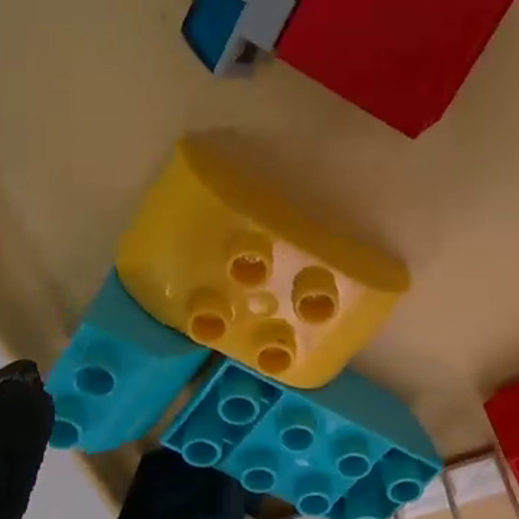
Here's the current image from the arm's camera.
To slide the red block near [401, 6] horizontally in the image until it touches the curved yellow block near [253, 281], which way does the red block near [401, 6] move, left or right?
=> left
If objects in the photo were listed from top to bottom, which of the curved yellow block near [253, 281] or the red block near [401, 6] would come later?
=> the curved yellow block
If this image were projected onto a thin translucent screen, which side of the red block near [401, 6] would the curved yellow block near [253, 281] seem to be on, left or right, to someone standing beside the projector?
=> left
